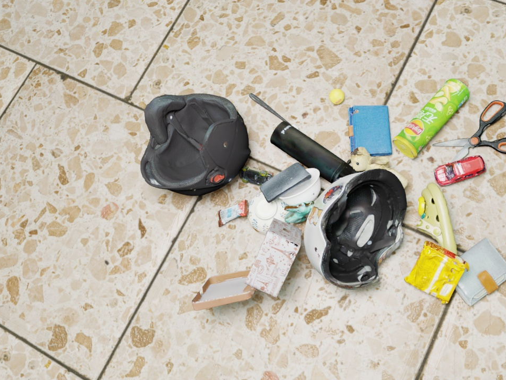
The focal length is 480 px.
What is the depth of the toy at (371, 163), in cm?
116.4
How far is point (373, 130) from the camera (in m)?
1.204
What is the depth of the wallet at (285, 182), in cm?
116.8
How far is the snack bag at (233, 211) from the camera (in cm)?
120.2
